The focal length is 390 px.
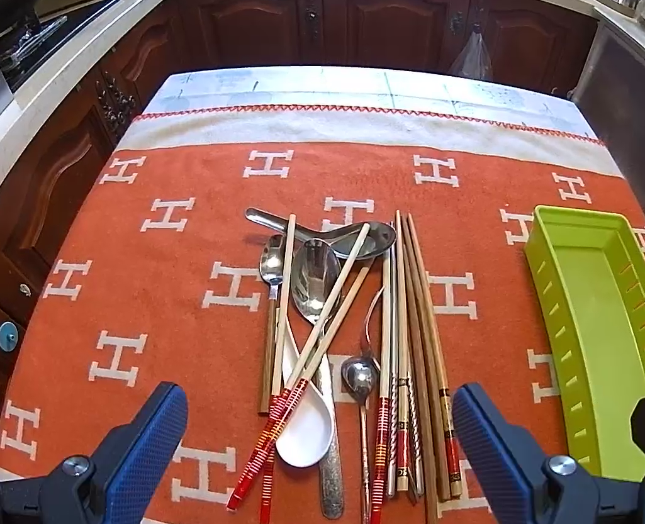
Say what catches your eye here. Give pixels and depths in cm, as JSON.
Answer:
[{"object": "green tray", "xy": [558, 321], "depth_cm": 26.2}, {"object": "orange cloth", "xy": [180, 284], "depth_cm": 31.4}]

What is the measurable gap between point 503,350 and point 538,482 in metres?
0.231

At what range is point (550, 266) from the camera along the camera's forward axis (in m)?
0.274

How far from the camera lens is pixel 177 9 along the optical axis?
763 millimetres

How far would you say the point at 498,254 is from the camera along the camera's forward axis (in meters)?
0.329

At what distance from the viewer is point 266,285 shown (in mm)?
312

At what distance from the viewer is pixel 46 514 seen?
2.00 inches

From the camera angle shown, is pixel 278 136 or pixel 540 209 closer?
pixel 540 209

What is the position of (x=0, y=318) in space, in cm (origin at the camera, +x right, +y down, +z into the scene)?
(-38.6, 6.3, 34.1)

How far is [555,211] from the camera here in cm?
30.2

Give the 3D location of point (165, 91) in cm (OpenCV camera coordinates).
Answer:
(-23.7, -26.1, 51.3)

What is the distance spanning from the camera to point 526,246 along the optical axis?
0.325m

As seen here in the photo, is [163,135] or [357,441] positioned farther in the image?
[163,135]

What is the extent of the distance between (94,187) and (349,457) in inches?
15.28

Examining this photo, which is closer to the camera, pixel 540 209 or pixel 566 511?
pixel 566 511

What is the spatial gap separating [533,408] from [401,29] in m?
0.929

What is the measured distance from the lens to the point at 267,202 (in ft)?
1.196

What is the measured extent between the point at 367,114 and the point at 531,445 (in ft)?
1.423
